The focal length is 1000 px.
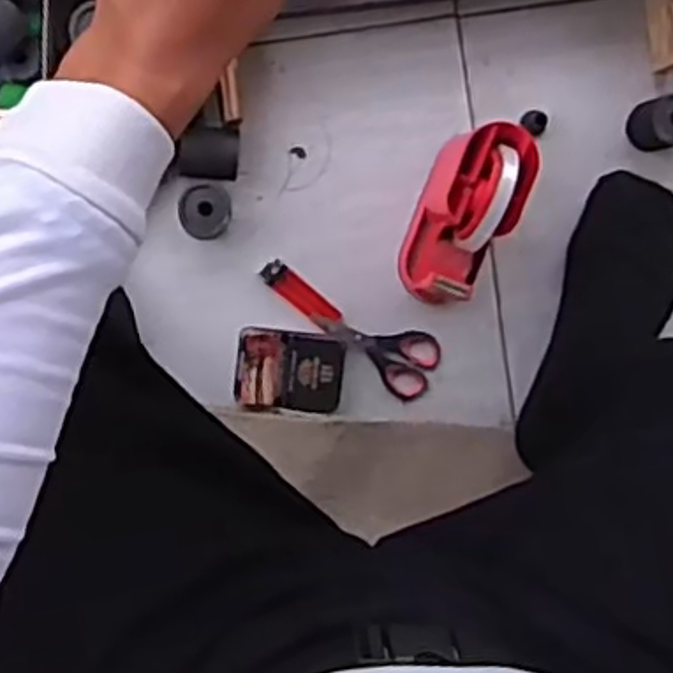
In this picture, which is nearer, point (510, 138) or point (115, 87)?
point (115, 87)

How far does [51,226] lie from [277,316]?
50.2 centimetres

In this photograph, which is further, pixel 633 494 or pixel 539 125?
pixel 539 125

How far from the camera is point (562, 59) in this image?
0.900 meters

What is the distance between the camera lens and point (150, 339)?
0.849m

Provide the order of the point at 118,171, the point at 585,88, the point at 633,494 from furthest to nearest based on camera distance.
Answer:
the point at 585,88
the point at 633,494
the point at 118,171

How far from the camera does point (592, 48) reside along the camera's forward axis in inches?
35.69

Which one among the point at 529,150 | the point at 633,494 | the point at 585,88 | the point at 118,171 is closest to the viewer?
the point at 118,171

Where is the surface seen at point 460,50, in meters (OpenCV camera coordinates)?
(0.108, -0.252, 0.894)

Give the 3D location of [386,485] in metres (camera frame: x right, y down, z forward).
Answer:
(0.043, 0.131, 0.870)

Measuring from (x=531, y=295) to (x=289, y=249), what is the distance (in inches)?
8.71

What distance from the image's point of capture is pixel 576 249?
897 mm

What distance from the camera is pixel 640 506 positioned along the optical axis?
584 mm

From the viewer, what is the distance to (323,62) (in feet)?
2.864

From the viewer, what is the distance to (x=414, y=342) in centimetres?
89.7

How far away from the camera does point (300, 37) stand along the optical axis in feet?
2.810

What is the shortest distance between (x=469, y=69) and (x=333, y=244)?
195 millimetres

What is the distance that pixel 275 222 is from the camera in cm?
86.8

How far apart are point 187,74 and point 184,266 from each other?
46.3cm

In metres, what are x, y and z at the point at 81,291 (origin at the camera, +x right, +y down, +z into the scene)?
(-0.098, -0.017, 0.380)

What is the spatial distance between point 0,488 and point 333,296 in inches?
20.77

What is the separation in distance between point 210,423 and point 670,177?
0.543 m

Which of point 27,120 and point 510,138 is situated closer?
point 27,120
